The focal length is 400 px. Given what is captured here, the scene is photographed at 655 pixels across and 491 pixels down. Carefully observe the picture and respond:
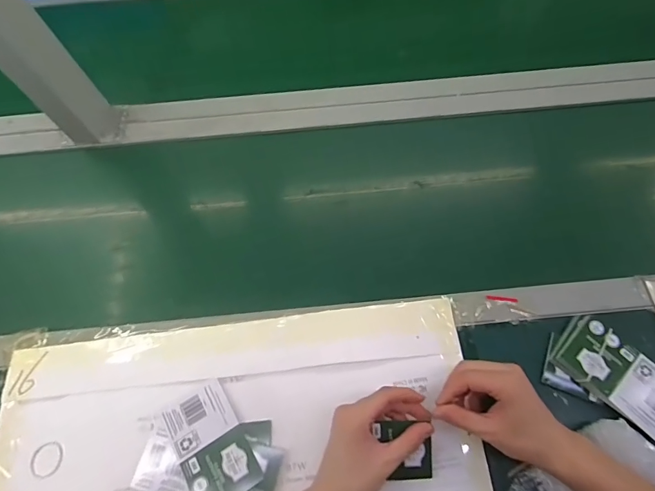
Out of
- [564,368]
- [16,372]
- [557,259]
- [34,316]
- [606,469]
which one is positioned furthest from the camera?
[557,259]

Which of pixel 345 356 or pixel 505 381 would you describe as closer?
pixel 505 381

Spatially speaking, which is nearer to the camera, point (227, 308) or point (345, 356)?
point (345, 356)

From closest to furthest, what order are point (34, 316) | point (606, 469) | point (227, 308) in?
point (606, 469) → point (227, 308) → point (34, 316)

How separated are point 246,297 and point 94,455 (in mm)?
611

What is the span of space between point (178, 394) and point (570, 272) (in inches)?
77.80

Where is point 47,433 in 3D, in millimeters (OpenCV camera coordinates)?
(-316, 214, 491)

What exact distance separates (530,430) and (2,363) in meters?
0.614

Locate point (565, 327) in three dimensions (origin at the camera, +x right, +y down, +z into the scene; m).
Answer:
(0.292, 0.101, 0.465)

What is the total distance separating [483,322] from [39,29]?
2.297ft

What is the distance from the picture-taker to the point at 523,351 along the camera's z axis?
1.509ft

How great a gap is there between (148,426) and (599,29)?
4.209 ft

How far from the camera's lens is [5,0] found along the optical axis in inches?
20.77

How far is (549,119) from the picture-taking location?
137.9 centimetres

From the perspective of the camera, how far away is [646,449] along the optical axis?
14.50 inches

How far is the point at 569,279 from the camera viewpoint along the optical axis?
6.239ft

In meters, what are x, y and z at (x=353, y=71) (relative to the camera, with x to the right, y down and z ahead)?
(0.050, -0.317, 0.729)

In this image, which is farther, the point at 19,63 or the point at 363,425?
the point at 19,63

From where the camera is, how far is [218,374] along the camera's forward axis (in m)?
0.490

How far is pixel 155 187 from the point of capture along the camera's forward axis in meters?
0.956

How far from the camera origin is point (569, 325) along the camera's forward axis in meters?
0.464

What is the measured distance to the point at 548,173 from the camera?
1.636 metres

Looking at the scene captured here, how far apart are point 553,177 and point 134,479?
1732 millimetres
